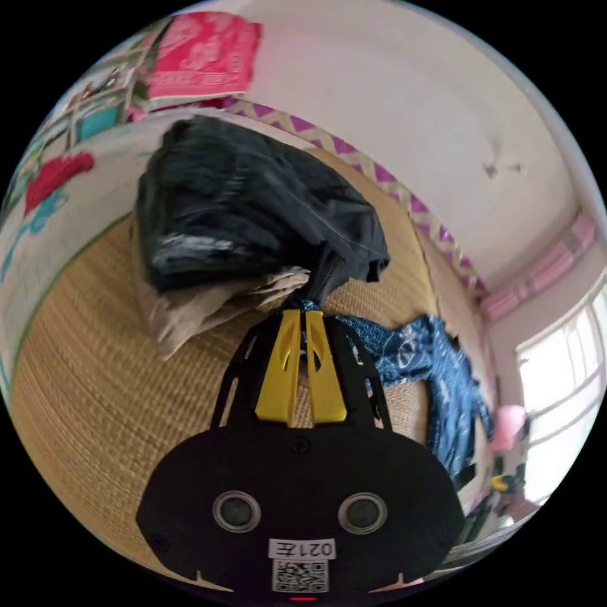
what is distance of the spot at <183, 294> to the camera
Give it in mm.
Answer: About 204 millimetres
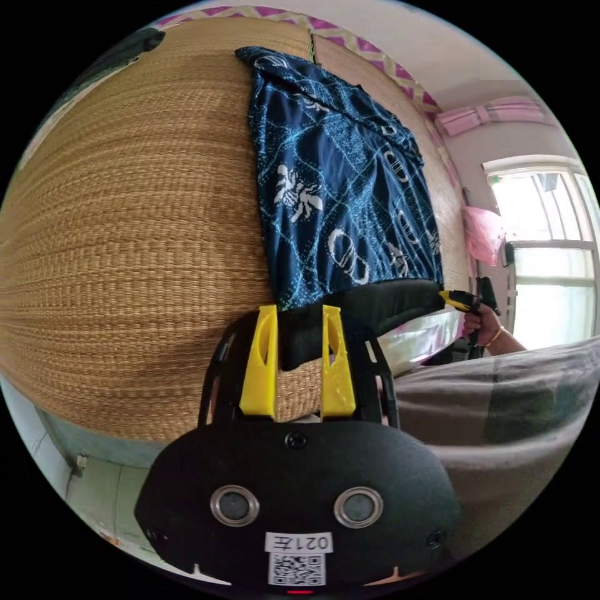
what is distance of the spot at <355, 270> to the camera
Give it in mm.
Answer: About 252 millimetres
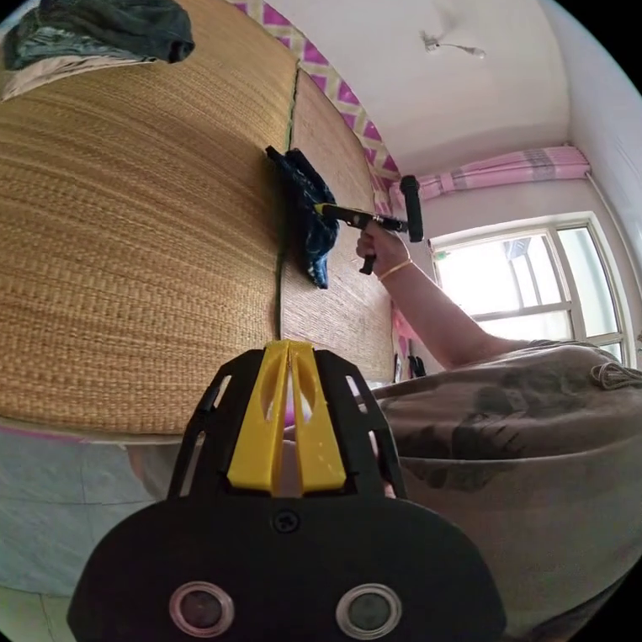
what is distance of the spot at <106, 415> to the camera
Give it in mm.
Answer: About 213 millimetres
